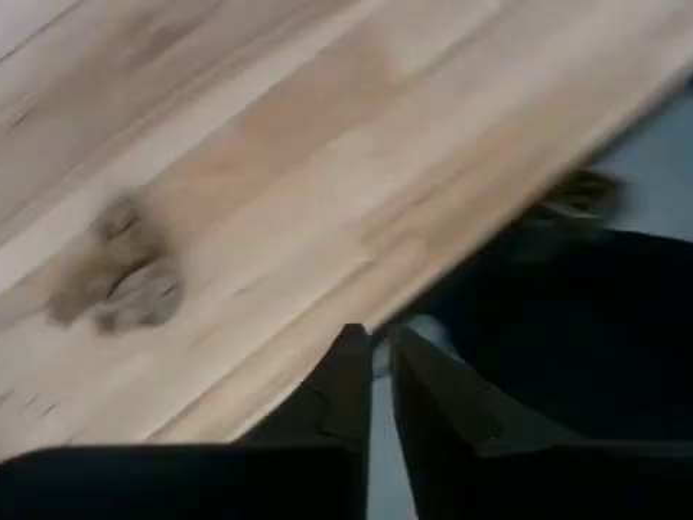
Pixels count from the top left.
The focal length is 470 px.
In this image, the spot at pixel (601, 28) is behind the spot at pixel (153, 236) by roughly 7.2 centimetres.
In camera coordinates, the spot at pixel (355, 314) has a depth of 34.8 centimetres.
The spot at pixel (117, 494) appears at a camera distance of 3.5 centimetres.
